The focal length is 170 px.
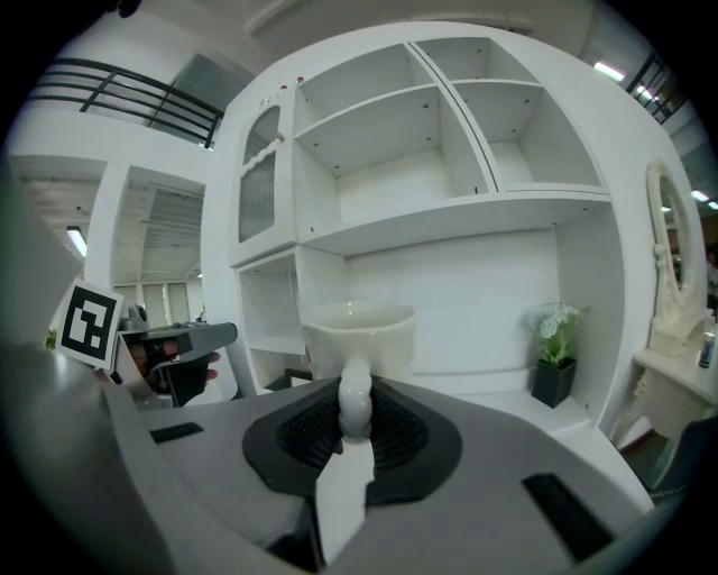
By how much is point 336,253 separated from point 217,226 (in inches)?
47.19

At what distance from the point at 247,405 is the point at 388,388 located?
76 millimetres

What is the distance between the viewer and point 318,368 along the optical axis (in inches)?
4.66

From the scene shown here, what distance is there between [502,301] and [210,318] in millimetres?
1821

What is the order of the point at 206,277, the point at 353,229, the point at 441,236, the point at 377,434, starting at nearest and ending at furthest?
the point at 377,434
the point at 353,229
the point at 441,236
the point at 206,277

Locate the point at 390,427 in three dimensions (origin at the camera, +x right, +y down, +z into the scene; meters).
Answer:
(0.017, 0.072, 0.075)

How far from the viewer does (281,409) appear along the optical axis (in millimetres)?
64

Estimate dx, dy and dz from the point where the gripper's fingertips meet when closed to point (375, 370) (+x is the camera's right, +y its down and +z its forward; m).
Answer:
(0.018, 0.002, 0.006)

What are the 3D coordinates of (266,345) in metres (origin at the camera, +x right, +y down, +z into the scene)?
(-0.281, 0.165, 0.464)

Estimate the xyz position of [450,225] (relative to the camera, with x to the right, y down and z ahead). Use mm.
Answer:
(205, -147, 342)

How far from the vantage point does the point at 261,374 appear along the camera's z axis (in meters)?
0.501

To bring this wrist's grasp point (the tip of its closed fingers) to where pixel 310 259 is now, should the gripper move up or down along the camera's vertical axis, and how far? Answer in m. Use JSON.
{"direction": "up", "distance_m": 0.128}

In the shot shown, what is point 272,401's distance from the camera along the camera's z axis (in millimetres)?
70

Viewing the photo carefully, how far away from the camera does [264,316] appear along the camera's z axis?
549 millimetres

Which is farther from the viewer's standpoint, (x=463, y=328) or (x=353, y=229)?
(x=463, y=328)

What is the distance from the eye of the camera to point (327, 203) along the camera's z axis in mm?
505

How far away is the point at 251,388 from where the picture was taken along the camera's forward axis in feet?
2.985

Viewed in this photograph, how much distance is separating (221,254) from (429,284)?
4.275 feet

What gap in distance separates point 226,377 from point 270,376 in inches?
17.16

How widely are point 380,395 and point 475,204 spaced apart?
1.038 feet

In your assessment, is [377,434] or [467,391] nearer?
[377,434]

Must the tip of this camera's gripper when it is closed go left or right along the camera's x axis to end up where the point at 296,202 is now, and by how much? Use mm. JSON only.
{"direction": "left", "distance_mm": 144}

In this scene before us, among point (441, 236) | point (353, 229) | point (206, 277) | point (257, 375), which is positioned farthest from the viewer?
point (206, 277)

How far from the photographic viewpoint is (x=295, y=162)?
14.55 inches

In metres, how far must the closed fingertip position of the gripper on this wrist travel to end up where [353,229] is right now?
0.282

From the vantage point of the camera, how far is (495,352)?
42.3 cm

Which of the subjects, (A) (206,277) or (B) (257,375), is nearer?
(B) (257,375)
